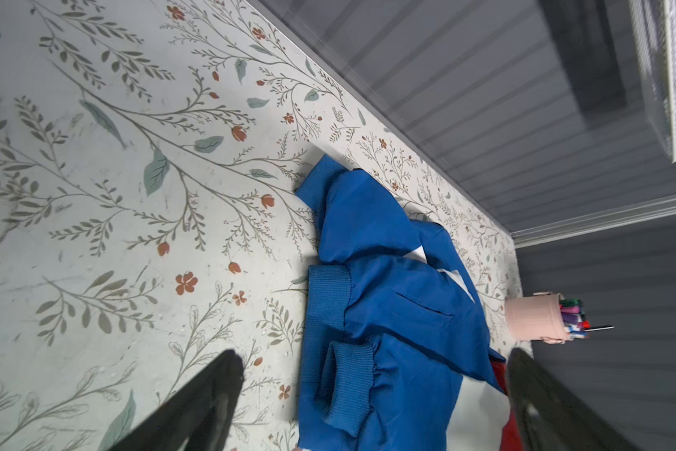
Input: Along the direction of approach, how far does the ribbed hem near (348, 368) lie ahead of the tips, in cm? Tell me briefly.
Output: 9.8 cm ahead.
Input: Which way, and how far, should the hand shift sideways to be centered on the ribbed hem near (348, 368), in cm? Tell me briefly.
Output: For the ribbed hem near (348, 368): 2.1 cm left.
